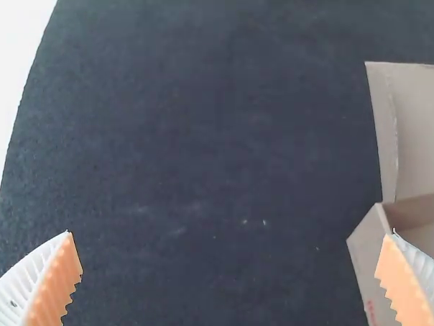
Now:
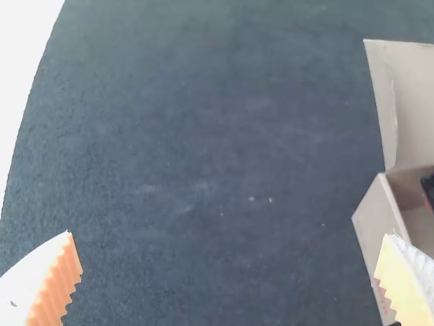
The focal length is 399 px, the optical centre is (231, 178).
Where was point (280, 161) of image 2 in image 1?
[275, 180]
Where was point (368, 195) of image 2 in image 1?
[364, 221]
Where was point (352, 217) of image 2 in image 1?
[347, 240]
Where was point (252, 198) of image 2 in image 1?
[246, 221]
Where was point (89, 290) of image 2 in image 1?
[82, 312]
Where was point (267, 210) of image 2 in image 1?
[261, 232]
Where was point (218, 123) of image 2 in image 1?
[211, 139]
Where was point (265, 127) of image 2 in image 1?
[260, 144]
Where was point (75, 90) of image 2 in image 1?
[66, 101]
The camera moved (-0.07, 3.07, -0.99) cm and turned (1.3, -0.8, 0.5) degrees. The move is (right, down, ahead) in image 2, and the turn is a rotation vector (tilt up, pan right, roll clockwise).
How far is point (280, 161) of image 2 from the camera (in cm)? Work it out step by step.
Same point in image 1: (275, 180)
Lens distortion: small
Corrected for the turn = (275, 180) rotated by (-1.3, 0.8, -0.5) degrees = (281, 189)
Parallax in y = 189 - 161 = 28 px
Pixels from centre = 189 - 178 = 11 px
Depth = (focal length × move down - pixels from centre × move ahead) / parallax = (399 × 3.07 - 11 × (-0.99)) / 28 = (1224.93 - (-10.89)) / 28 = 1235.82 / 28 = 44.1 cm
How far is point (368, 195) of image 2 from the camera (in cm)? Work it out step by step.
Same point in image 1: (364, 221)
Lens distortion: too large to triangulate
Estimated depth ≈ 36.2 cm
